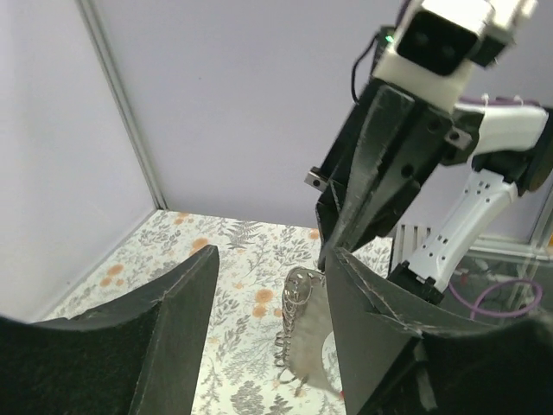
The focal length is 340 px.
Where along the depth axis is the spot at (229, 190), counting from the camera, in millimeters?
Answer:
979 mm
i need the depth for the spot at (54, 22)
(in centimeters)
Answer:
72.2 cm
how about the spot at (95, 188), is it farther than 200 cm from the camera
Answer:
no
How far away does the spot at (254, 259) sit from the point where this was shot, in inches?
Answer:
32.1 in
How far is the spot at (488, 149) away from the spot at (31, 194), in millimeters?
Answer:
852 mm
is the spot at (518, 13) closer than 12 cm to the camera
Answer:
no
